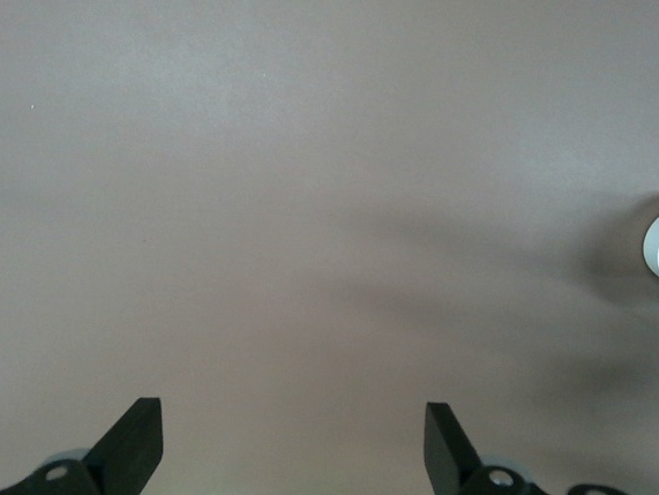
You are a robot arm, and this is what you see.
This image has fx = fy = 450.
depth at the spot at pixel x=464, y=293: 0.590 m
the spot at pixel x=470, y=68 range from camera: 0.533 m
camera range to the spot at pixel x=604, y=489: 0.101 m
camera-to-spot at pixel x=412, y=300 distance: 0.593 m
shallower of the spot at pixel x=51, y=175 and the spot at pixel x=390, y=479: The spot at pixel x=51, y=175
